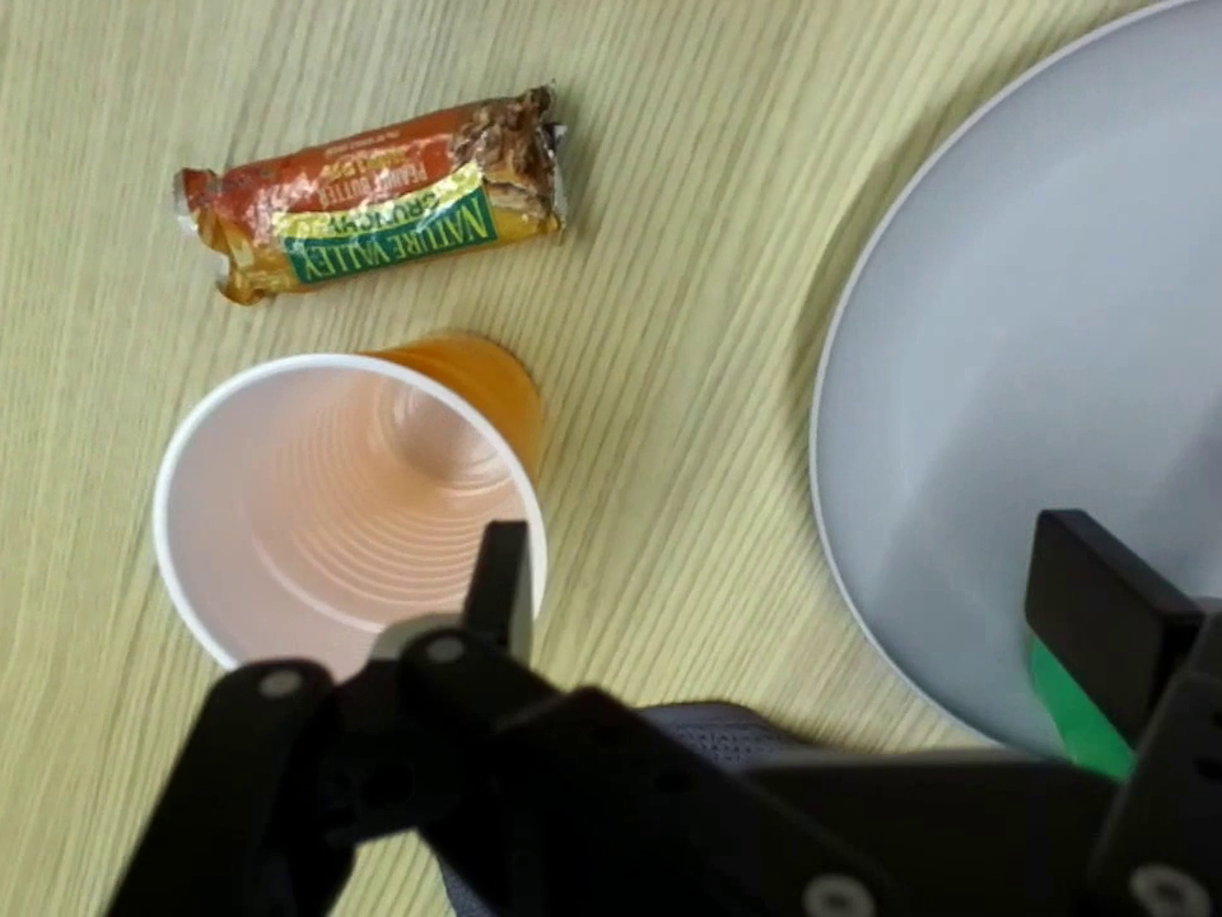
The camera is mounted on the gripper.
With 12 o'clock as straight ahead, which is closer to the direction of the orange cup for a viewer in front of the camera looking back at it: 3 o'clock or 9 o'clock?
3 o'clock
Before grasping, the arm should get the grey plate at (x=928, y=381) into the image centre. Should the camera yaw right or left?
right
